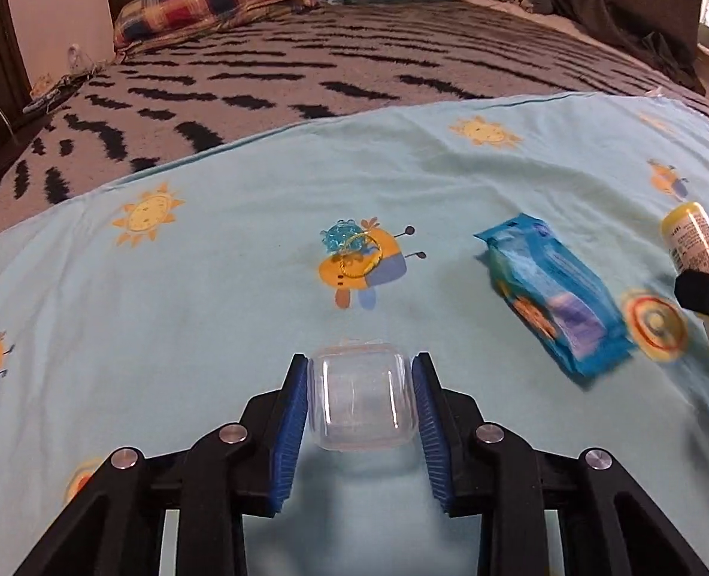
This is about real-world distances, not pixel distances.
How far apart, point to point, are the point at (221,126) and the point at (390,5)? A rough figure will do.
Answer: approx. 105 cm
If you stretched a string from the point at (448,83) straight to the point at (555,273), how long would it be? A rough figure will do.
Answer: approx. 32 cm
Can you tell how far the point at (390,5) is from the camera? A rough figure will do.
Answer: approx. 98 cm
